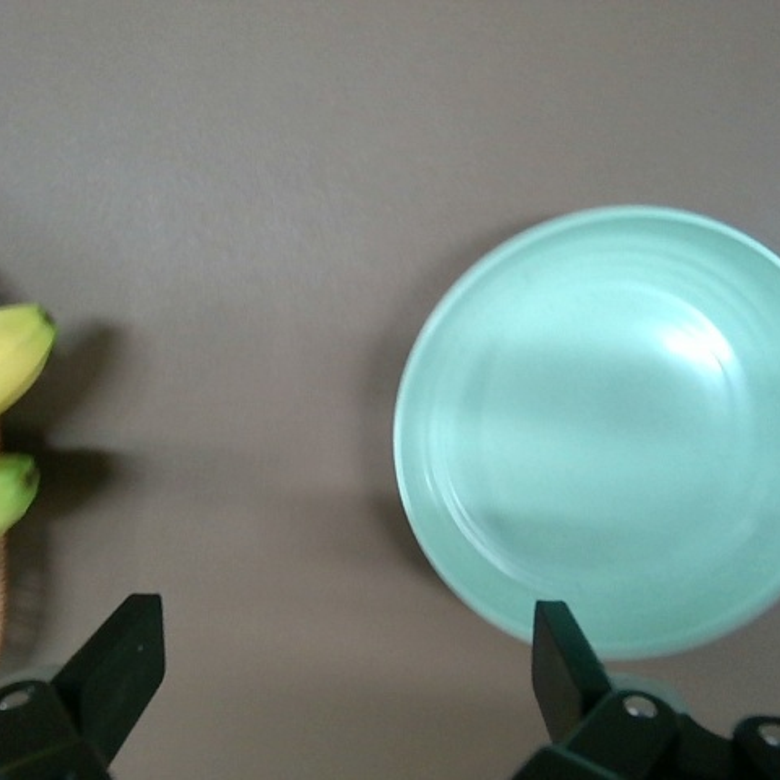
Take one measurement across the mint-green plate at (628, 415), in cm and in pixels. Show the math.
Physical size ≈ 20.0 cm
Edge pixels: (627, 207), (627, 657)
Apparent size = 657 - 207 = 450 px
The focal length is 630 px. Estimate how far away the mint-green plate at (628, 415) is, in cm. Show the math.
Depth = focal length * physical size / apparent size = 630 * 20.0 / 450 = 28.0 cm
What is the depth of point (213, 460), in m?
0.308
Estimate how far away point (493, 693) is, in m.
0.322
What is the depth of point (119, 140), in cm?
28.7
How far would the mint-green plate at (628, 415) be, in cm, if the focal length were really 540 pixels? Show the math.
Depth = focal length * physical size / apparent size = 540 * 20.0 / 450 = 24.0 cm
